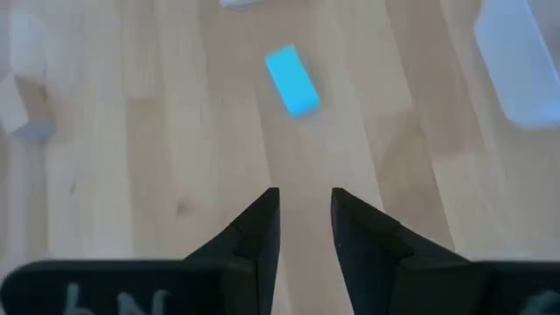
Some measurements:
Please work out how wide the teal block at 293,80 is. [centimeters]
3.2 centimeters.

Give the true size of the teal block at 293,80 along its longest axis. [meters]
0.066 meters.

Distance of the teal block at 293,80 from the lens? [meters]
0.256 meters.

